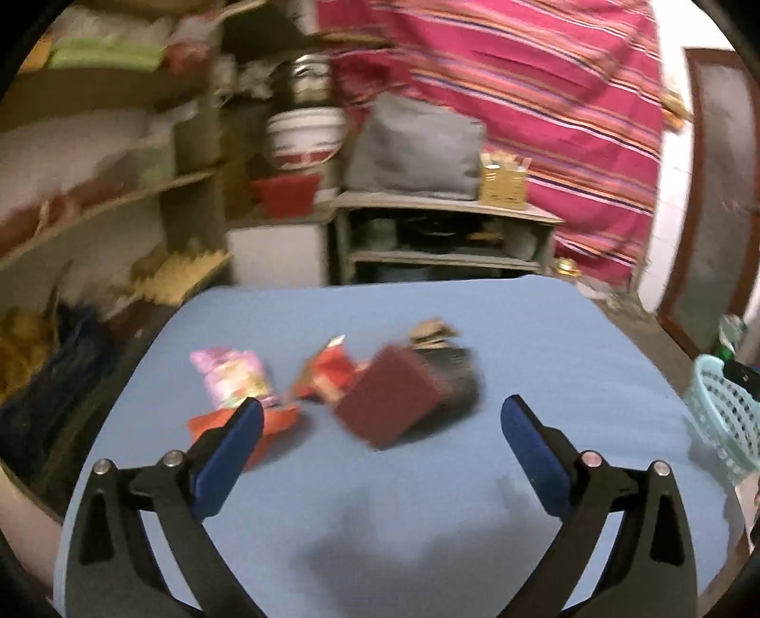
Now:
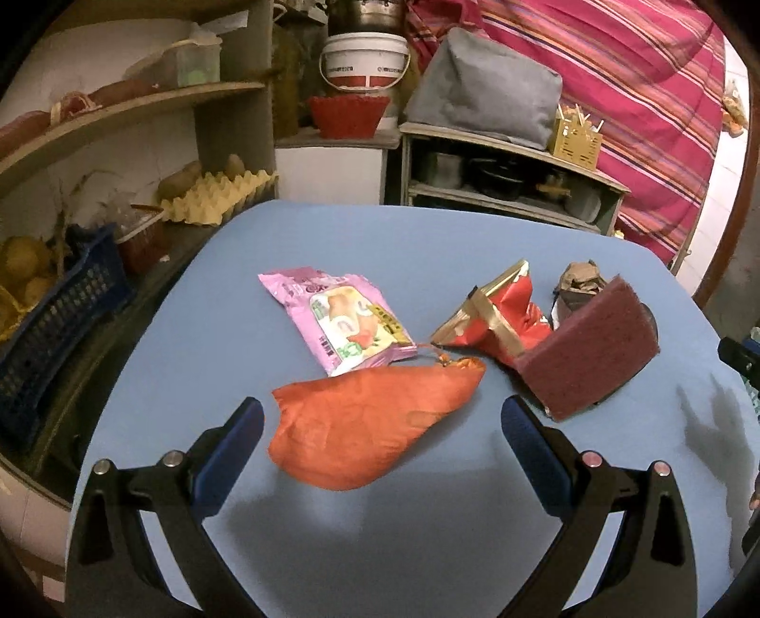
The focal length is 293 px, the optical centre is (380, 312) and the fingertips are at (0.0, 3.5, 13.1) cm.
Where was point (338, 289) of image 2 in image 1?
[235, 361]
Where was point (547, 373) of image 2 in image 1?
[352, 415]
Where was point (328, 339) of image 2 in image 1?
[222, 395]
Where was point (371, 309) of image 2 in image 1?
[250, 373]
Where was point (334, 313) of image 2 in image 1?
[227, 377]
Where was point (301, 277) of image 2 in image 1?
[216, 353]
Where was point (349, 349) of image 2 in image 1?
[231, 400]
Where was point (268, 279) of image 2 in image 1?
[196, 356]
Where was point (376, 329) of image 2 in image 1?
[248, 386]
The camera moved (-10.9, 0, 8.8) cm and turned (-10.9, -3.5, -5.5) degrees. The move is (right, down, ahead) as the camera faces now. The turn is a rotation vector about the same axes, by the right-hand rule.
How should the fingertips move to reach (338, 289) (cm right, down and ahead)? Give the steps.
Same point in image 1: (235, 361)
Lens distortion: too large to triangulate
Depth by eye ≈ 20.3 cm
Right of the camera = (x - centre x) · depth / focal length = (338 - 380) · 20.3 / 293 = -2.9 cm
Down from the camera = (y - centre y) · depth / focal length = (289 - 312) · 20.3 / 293 = -1.6 cm
From the fingertips = (right, down, depth) - fingertips = (-2.9, -1.6, 20.3) - (0.0, 3.5, 13.1) = (-2.9, -5.1, 7.2) cm
If I closed now, would that point be between the fingertips? no
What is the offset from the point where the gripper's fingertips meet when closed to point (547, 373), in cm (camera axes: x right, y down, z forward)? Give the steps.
Same point in image 1: (352, 415)
Lens distortion: too large to triangulate
Depth by eye ≈ 14.5 cm
Right of the camera ≈ 9.5 cm
Down from the camera ≈ 3.5 cm
From the fingertips = (right, down, depth) - fingertips = (9.5, 3.5, 14.5) - (0.0, 3.5, 13.1) = (9.5, 0.0, 1.4) cm
If I closed now, would that point be between the fingertips? no
